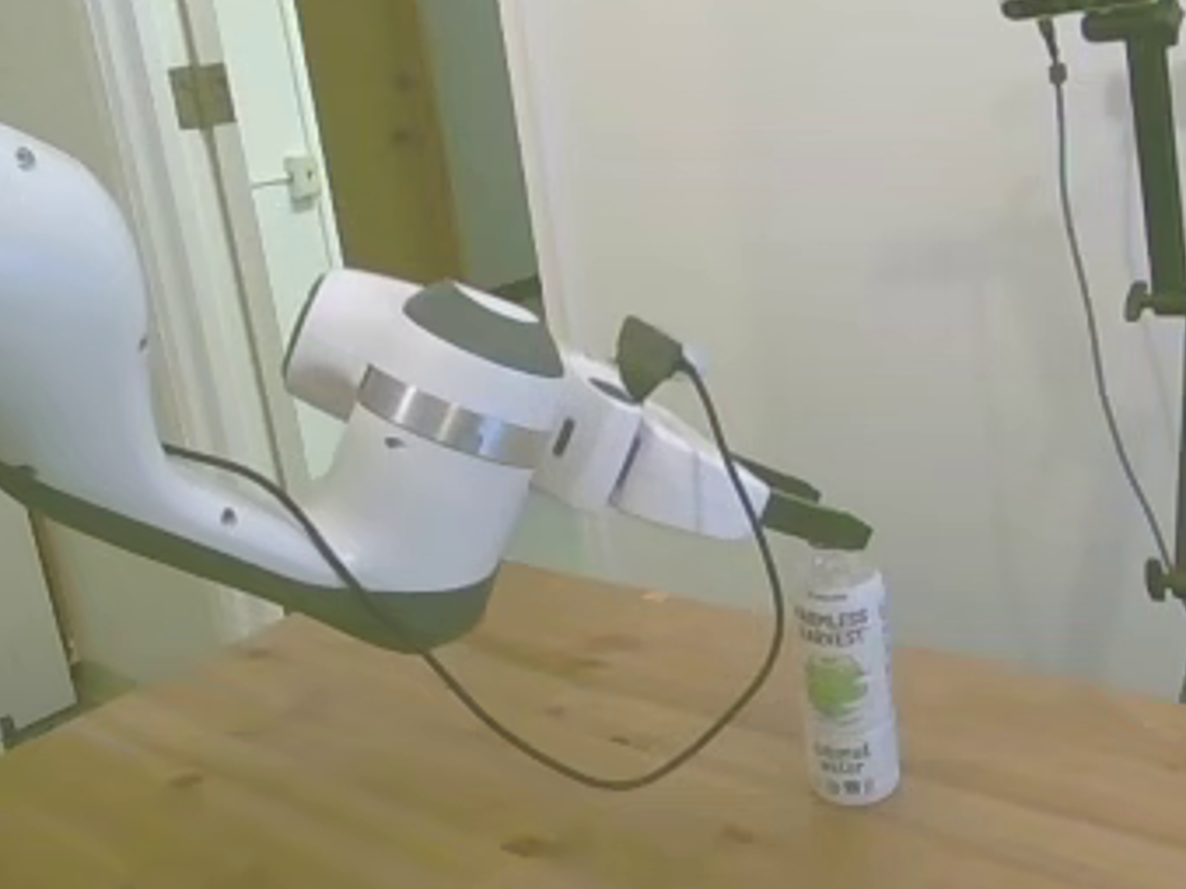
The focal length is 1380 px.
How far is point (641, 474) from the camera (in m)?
0.73
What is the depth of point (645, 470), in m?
0.73
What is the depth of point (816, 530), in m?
0.81
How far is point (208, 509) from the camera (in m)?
0.59
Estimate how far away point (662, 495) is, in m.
0.73
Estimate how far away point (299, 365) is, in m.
0.72
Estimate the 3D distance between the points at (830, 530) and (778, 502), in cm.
4.4
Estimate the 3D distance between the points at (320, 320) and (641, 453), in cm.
18.1
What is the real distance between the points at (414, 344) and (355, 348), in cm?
5.0
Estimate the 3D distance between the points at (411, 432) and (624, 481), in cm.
13.3
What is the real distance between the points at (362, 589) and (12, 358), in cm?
20.3
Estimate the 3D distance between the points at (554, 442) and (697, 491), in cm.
8.4
